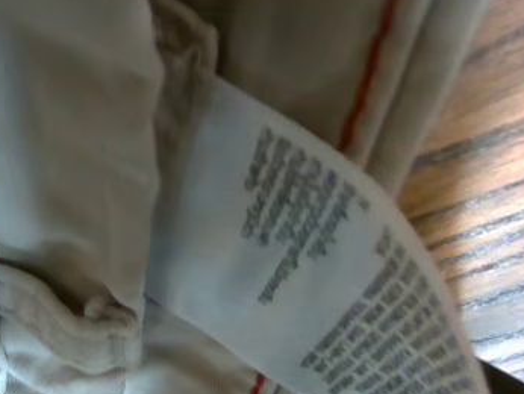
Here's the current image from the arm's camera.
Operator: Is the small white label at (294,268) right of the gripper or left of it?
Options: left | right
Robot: right
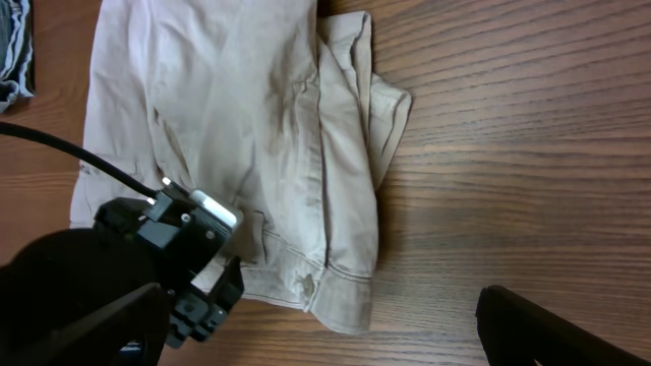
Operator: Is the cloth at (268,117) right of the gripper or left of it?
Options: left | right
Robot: left
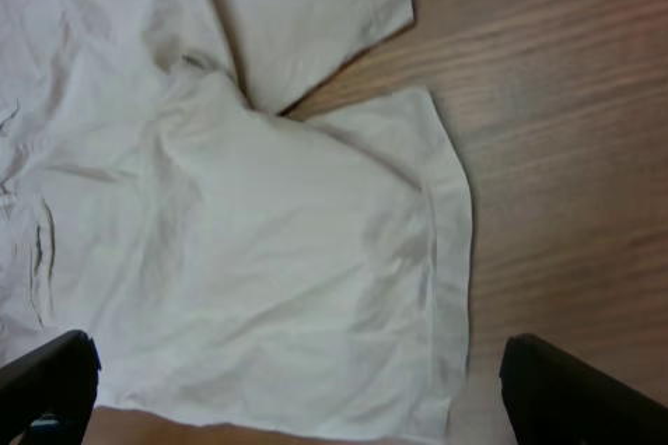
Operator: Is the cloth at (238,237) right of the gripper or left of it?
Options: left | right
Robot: left
